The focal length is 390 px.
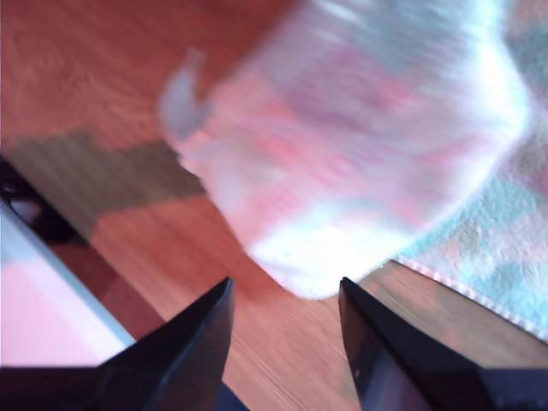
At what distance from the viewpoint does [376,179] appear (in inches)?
10.70

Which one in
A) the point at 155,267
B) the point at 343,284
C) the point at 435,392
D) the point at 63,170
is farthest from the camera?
the point at 63,170

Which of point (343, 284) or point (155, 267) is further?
point (155, 267)

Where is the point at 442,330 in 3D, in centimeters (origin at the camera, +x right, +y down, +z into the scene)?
(10.2, 7.7, 24.4)

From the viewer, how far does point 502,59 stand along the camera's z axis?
274 mm

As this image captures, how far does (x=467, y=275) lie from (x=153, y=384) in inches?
8.99

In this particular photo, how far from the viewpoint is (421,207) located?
10.35 inches

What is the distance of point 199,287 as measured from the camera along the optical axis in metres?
0.292

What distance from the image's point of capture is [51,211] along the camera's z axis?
1.139 ft

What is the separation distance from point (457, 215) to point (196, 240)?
18.9 centimetres

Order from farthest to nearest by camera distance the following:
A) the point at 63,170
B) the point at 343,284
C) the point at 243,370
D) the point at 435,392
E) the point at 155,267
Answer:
the point at 63,170 > the point at 155,267 > the point at 243,370 > the point at 343,284 > the point at 435,392

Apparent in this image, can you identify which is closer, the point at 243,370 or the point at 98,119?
the point at 243,370

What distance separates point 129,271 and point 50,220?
10.0 centimetres

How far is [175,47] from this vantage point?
352mm

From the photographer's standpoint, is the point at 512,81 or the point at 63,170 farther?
the point at 63,170

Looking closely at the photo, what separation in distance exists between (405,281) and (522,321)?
70 millimetres

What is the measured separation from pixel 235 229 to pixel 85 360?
152mm

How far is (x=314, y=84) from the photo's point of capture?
30.8 centimetres

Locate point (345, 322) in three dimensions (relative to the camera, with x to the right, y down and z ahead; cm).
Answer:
(2.0, 3.5, 11.9)

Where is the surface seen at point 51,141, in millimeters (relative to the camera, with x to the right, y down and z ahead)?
(-213, -62, 364)

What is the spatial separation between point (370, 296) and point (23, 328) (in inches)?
12.65

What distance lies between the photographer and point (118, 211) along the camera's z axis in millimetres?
326

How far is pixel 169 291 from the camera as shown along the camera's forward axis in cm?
29.7
